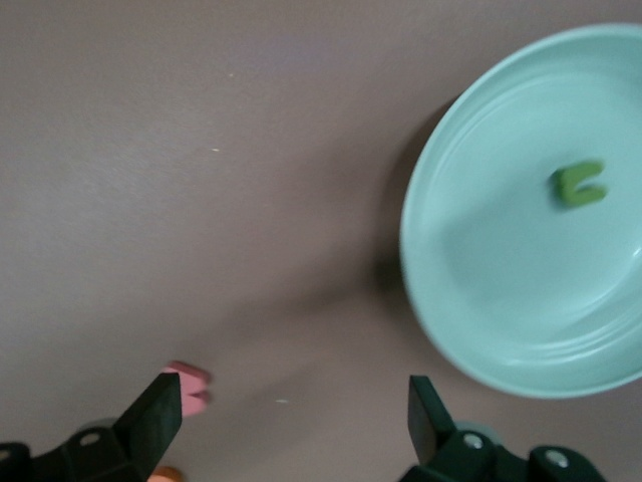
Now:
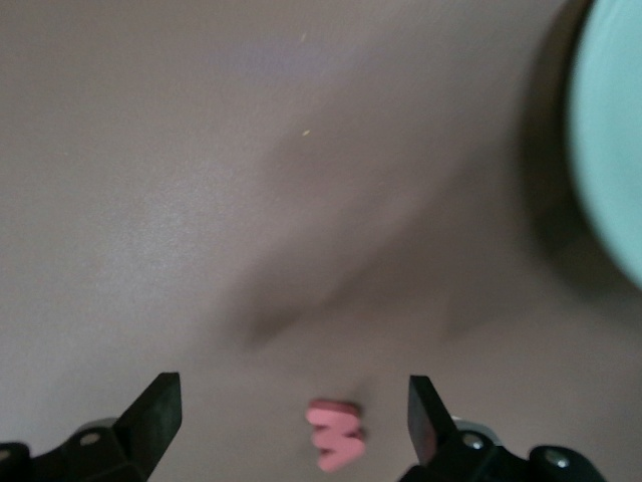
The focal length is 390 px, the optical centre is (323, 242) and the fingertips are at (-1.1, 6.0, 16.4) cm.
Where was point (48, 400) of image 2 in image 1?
out of view
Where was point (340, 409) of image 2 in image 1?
[190, 372]
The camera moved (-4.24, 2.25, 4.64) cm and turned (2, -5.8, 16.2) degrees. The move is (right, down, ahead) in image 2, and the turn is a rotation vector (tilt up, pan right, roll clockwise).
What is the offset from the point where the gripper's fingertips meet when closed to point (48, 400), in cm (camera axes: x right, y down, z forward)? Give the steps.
In image 1: out of view, so can't triangulate
Estimated depth ≈ 19.9 cm
Right of the camera ≈ -14.2 cm
Down from the camera ≈ 8.2 cm
From the fingertips = (right, down, depth) − fingertips = (-14.2, 8.2, 19.9) − (-1.1, 6.0, 16.4) = (-13.1, 2.2, 3.5) cm
If I closed now, would that point be between the fingertips? no
